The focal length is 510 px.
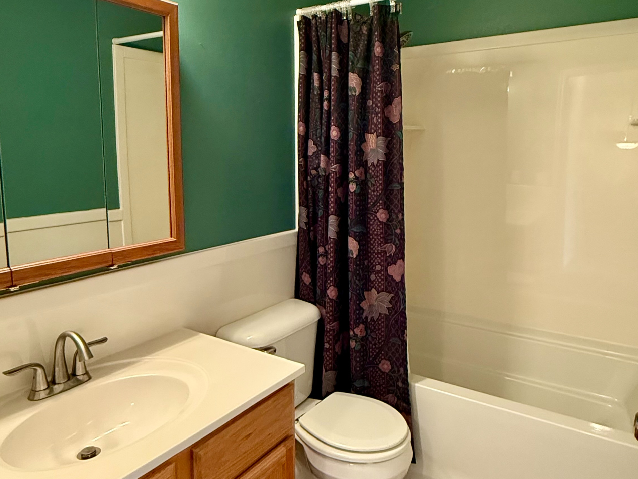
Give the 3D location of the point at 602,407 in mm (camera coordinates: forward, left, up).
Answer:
(2366, -1322, -784)

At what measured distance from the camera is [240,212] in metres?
1.99

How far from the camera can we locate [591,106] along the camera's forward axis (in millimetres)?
2315

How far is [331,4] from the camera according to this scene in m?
2.09

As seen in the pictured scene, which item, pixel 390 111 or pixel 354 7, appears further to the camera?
pixel 354 7

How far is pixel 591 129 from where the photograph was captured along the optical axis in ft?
7.65

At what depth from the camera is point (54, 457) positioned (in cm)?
122

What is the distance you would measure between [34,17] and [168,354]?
3.21 feet

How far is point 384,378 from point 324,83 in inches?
48.2

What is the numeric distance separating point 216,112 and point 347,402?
1.21 meters

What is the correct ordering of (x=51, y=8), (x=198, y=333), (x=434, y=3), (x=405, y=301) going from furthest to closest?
(x=434, y=3), (x=405, y=301), (x=198, y=333), (x=51, y=8)

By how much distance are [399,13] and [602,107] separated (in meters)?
1.07

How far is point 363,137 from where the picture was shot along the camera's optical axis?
1.99m

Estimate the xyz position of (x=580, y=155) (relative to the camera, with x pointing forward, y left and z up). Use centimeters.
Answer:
(237, -122, 39)

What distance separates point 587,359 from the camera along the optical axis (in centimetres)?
243

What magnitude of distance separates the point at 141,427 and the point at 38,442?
0.25m

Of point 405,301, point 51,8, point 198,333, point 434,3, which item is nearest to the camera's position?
point 51,8

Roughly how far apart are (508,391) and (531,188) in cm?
103

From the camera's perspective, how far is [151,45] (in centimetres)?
155

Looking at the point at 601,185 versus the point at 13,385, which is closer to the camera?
the point at 13,385

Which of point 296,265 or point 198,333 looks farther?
point 296,265

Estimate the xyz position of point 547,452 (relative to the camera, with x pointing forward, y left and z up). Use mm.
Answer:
(1832, -824, -767)

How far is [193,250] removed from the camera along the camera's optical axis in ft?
5.93
